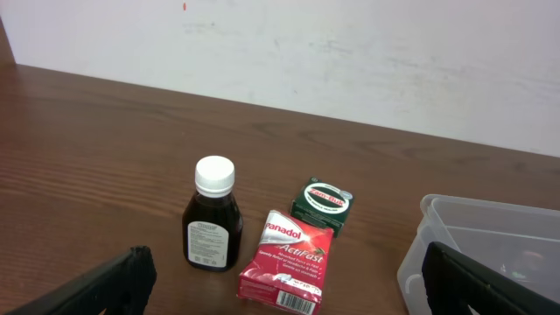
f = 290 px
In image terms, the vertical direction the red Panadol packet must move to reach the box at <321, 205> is up.
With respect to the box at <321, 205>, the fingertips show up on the left side of the frame.
